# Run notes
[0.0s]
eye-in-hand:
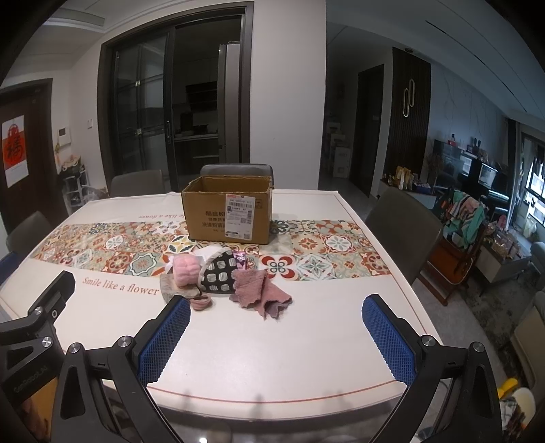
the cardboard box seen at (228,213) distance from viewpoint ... 1.7ft
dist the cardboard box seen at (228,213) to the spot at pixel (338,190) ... 9.5ft
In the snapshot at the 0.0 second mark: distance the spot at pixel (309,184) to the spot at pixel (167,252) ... 4.8ft
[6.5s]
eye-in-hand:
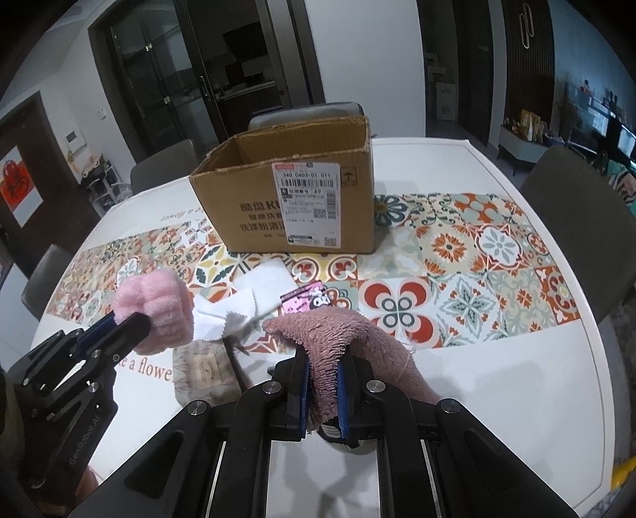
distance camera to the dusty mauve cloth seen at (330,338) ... 0.4ft
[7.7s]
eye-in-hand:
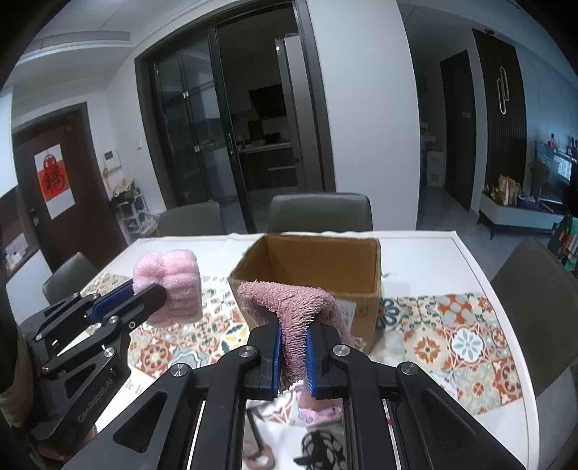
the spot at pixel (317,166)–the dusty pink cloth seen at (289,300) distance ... 5.0ft
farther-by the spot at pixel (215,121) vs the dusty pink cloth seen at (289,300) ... 4.4ft
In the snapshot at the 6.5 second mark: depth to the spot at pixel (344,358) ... 0.3ft
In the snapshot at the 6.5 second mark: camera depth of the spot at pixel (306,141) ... 1.1ft
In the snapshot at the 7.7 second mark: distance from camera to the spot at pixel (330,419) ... 0.8ft
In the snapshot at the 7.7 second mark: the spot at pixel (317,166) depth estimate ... 4.9ft
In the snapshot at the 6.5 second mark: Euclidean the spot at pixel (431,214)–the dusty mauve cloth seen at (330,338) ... 1.1ft
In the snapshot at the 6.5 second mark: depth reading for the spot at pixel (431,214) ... 1.2ft
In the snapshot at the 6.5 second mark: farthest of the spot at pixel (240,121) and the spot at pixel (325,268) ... the spot at pixel (240,121)
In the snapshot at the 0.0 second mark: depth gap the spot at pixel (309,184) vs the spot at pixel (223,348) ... 4.8ft
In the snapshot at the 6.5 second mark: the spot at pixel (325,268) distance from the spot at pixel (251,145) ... 0.8ft
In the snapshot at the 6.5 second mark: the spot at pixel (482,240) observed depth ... 1.0ft
